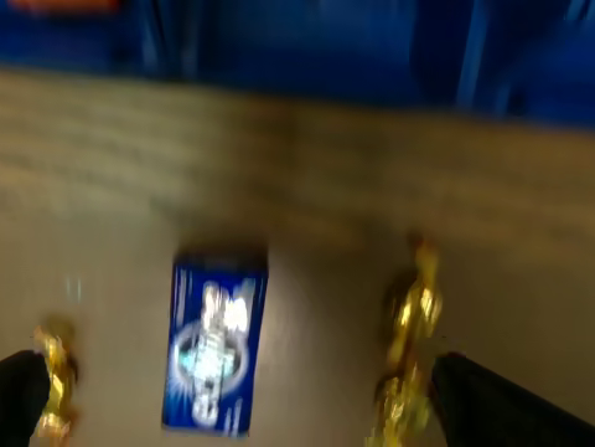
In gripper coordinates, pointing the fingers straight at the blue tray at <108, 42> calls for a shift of 5.1cm left and 6.3cm up.
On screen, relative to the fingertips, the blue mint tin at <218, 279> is higher.
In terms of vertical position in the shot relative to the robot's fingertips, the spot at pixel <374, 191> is further up.
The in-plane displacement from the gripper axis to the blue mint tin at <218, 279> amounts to 1.2cm left and 2.2cm down.
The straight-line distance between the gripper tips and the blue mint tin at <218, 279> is 6.5cm.
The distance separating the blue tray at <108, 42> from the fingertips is 11.7cm.
